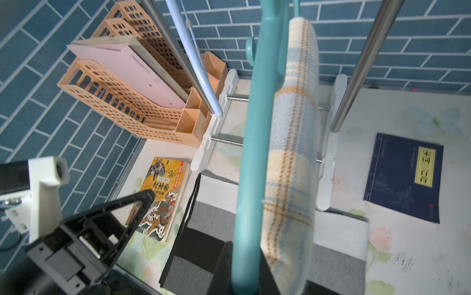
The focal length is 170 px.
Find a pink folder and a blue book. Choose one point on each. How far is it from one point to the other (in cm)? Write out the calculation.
Pink folder: at (120, 59), depth ~ 39.2 cm
Blue book: at (403, 182), depth ~ 39.9 cm
Difference across the image ~ 73.3 cm
Depth difference = 39.9 - 39.2 = 0.7 cm
Straight-line distance = sqrt(difference across the image**2 + depth difference**2) = sqrt(73.3**2 + 0.7**2) = 73.3 cm
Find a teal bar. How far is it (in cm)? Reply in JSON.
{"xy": [247, 195], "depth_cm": 6.0}
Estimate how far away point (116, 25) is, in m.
0.52
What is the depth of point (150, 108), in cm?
60.4
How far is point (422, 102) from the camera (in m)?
0.47
